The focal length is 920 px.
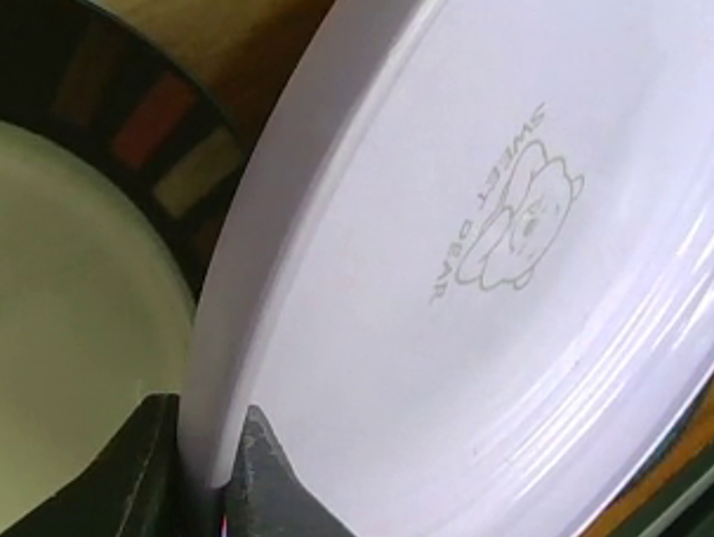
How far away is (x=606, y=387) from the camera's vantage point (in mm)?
243

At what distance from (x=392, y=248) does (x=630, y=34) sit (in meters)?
0.07

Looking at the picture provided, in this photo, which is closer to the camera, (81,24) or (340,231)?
(340,231)

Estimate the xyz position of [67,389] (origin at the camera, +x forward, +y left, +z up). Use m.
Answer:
(0.228, 0.074, -0.031)

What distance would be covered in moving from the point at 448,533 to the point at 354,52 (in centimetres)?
14.3

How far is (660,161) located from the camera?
0.727ft

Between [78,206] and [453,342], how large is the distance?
0.10 meters

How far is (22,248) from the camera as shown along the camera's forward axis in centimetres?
21.7

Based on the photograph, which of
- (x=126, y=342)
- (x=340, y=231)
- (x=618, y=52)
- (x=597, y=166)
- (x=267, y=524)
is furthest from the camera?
(x=126, y=342)

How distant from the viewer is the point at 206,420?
0.11 m

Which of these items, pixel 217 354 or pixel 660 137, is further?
pixel 660 137

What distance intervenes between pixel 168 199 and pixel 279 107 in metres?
0.14

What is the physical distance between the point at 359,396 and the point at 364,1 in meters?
0.09

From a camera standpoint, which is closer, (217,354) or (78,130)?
(217,354)

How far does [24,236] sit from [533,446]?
0.443 feet

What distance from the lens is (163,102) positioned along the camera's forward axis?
0.23 m

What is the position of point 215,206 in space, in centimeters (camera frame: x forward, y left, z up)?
(24.1, 3.8, 1.7)

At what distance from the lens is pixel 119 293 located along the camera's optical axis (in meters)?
0.23

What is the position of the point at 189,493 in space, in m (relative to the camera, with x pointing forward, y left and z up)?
(0.117, 0.022, -0.029)

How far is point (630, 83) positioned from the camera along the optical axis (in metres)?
0.20

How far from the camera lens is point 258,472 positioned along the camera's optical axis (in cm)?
10.8

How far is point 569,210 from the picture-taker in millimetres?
207

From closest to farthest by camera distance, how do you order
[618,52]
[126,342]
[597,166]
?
[618,52] < [597,166] < [126,342]
